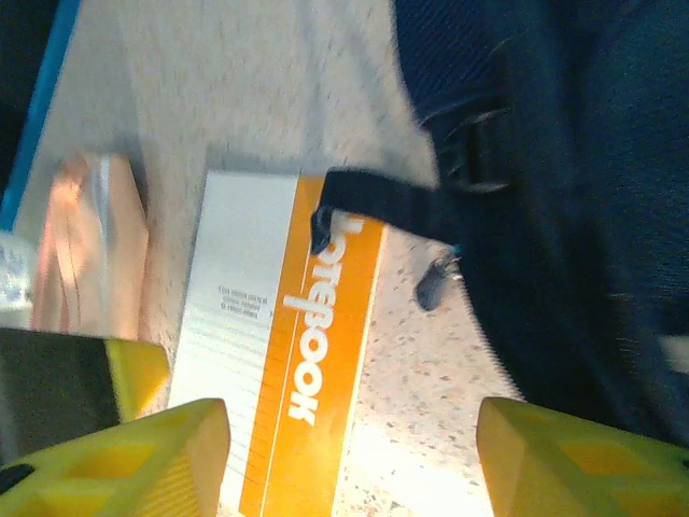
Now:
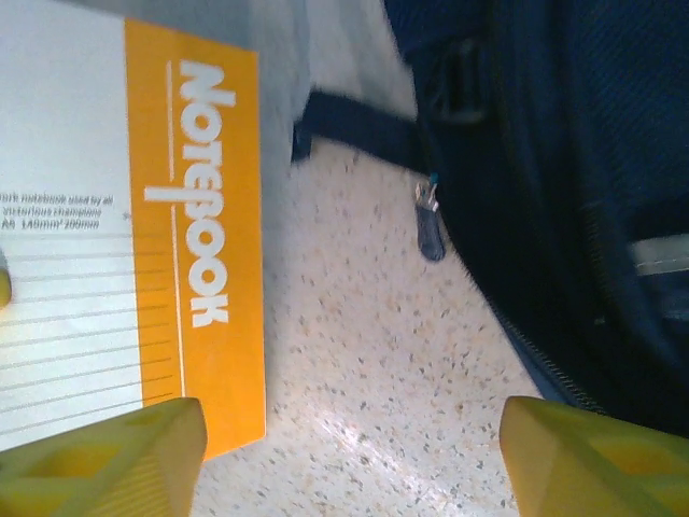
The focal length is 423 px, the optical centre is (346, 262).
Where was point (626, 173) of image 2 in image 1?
[654, 264]
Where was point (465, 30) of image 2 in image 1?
[481, 99]
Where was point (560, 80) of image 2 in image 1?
[579, 160]
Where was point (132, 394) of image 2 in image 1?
hidden
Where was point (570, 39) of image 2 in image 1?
[587, 122]
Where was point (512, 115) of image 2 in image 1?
[533, 190]
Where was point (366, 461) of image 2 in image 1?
out of view
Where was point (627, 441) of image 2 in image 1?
on the gripper
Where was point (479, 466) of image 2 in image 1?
out of view
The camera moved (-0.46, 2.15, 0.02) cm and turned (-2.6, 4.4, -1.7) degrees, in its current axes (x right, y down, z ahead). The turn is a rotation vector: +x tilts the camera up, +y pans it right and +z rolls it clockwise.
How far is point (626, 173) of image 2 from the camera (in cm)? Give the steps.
In image 1: (654, 264)
Lens distortion: small
Corrected for the turn = (654, 264) rotated by (2.6, -4.4, 1.7) degrees = (607, 253)
Shift in y = 253 − 173 = 80 px
Pixels from centre = 253 − 262 = -9 px
Depth = (focal length × move down − pixels from centre × move ahead) / shift = (423 × 2.15 − (-9) × 0.02) / 80 = (909.45 − (-0.18)) / 80 = 909.63 / 80 = 11.4 cm
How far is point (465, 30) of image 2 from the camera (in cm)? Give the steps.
In image 1: (481, 99)
Lens distortion: small
Corrected for the turn = (481, 99) rotated by (2.6, -4.4, 1.7) degrees = (453, 84)
Shift in y = 84 − 30 = 54 px
Pixels from centre = 84 − 262 = -178 px
Depth = (focal length × move down − pixels from centre × move ahead) / shift = (423 × 2.15 − (-178) × 0.02) / 54 = (909.45 − (-3.56)) / 54 = 913.01 / 54 = 16.9 cm
